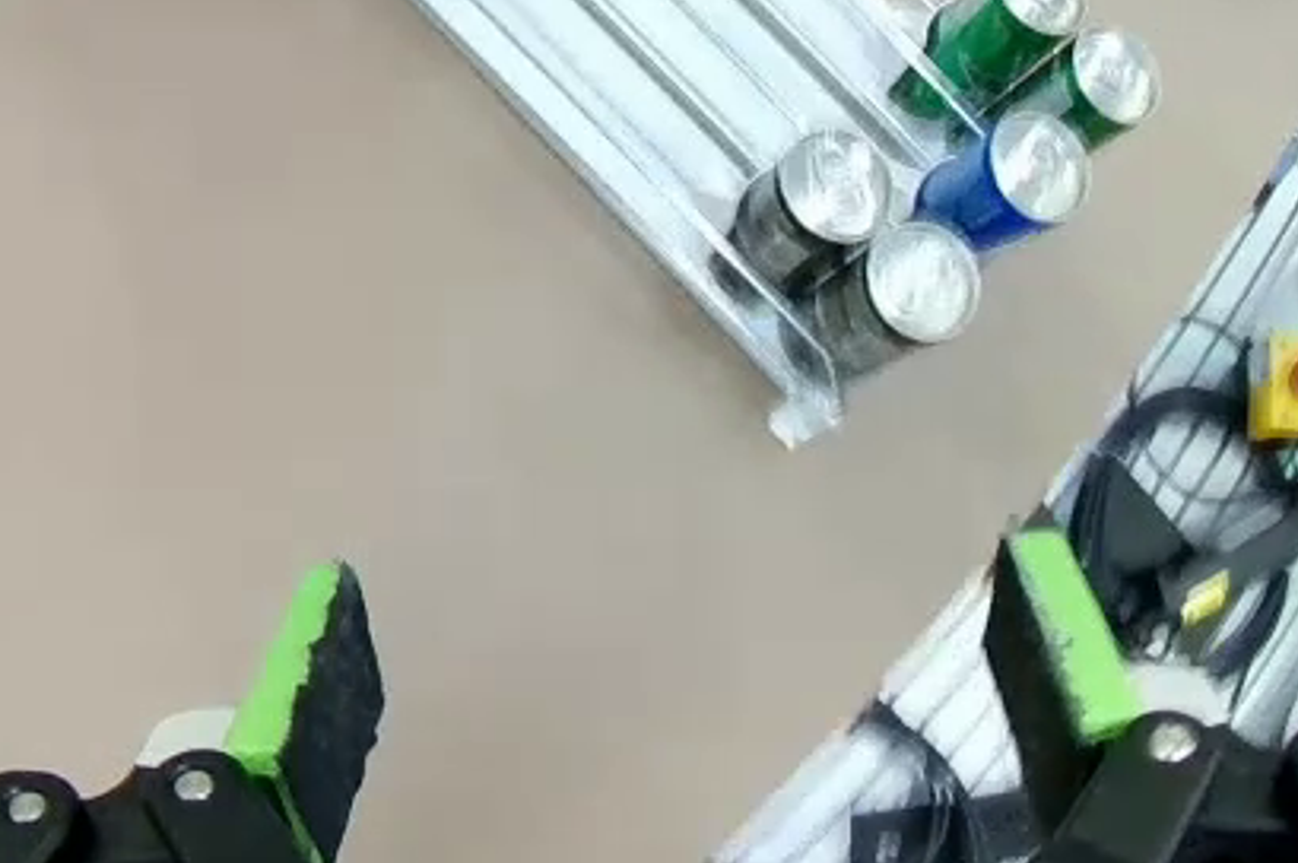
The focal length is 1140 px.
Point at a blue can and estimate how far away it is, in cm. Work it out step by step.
Location: (1017, 185)
Edges: (974, 146), (1036, 230)
Apparent size = √((1036 - 974)² + (230 - 146)²) = 104 px
Physical size ≈ 4.6 cm
Distance from the camera = focal length · physical size / apparent size = 1140 · 4.6 / 104 = 50.4 cm
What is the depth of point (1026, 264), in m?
0.628
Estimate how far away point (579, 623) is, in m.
0.531
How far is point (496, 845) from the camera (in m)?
0.496
